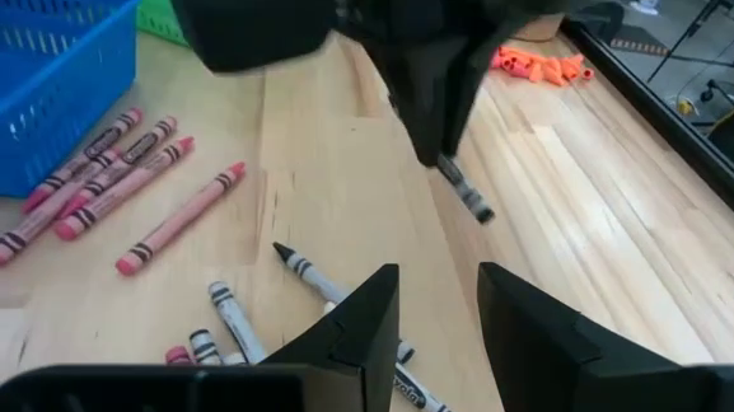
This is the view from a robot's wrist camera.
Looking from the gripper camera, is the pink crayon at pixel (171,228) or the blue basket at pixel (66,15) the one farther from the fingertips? the blue basket
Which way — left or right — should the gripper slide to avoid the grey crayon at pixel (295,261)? right
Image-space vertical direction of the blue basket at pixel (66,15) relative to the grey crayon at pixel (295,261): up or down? up
